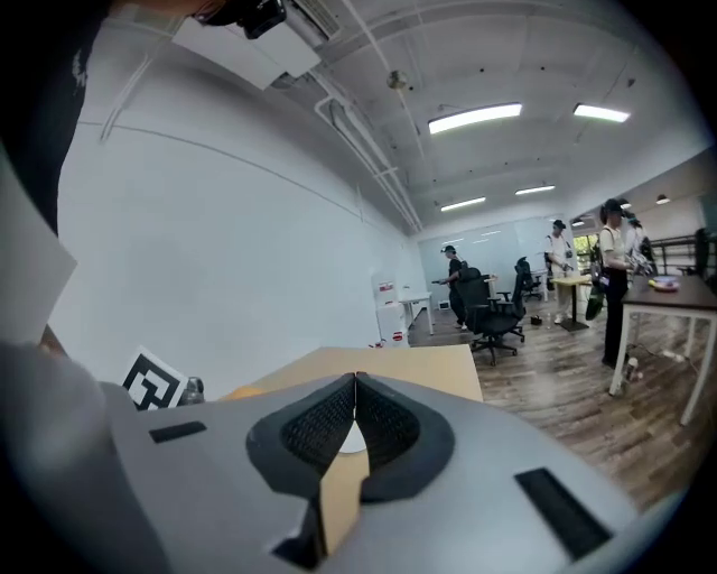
<question>dist the surface at (x=474, y=258) to the surface at (x=355, y=366)?
1) 258cm
2) 481cm
3) 138cm
4) 74cm</question>
<answer>2) 481cm</answer>
<question>What's the straight distance from the surface at (x=437, y=228) over to the surface at (x=406, y=138)?
1) 287cm
2) 474cm</question>
<answer>1) 287cm</answer>
<question>From where this photo was taken, how far away is the surface at (x=437, y=228)?
1) 459cm
2) 241cm
3) 127cm</question>
<answer>1) 459cm</answer>
